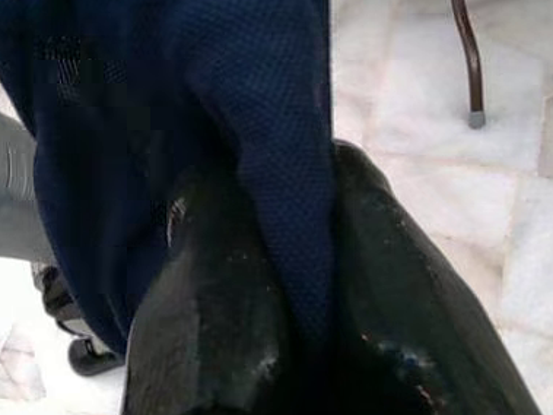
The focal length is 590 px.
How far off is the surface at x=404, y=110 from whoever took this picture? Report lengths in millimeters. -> Around 1024 millimeters
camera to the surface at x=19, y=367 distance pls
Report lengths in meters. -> Around 0.824 meters
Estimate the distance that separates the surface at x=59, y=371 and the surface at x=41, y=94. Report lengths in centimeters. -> Around 82.0 centimeters
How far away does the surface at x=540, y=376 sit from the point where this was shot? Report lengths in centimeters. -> Around 82.4 centimeters
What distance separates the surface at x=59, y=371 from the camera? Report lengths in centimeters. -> Around 82.1 centimeters
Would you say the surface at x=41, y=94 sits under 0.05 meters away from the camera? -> No
